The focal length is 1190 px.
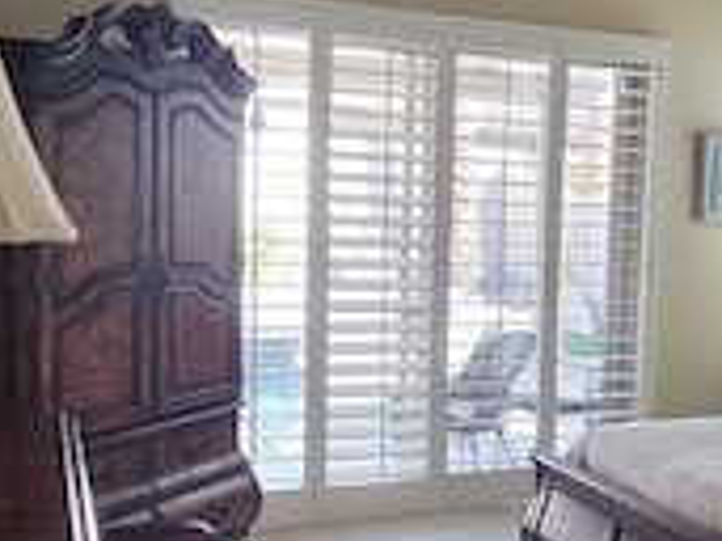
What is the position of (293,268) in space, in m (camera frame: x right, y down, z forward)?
(-0.23, 0.00, 4.78)

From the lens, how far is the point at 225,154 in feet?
13.8

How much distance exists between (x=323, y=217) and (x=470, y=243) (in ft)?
2.17

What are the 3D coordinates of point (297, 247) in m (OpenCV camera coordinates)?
(-0.21, -0.08, 4.77)

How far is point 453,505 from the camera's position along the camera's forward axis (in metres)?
5.14

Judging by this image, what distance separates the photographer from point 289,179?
4741 mm

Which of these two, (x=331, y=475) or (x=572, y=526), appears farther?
(x=331, y=475)

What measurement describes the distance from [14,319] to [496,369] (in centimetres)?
207

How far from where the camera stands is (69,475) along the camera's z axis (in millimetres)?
2323

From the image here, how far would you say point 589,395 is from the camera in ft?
17.6

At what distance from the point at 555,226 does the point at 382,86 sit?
3.21ft

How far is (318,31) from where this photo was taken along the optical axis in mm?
4781

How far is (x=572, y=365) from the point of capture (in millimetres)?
5306

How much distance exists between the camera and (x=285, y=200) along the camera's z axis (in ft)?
15.6

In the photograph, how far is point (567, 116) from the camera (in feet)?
17.0

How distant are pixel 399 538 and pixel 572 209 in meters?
1.63

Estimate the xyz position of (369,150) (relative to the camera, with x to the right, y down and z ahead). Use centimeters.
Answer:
(7, -47, 483)

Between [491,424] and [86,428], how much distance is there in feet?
6.28

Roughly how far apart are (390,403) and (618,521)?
1.76 m

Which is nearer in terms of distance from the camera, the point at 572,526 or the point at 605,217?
the point at 572,526
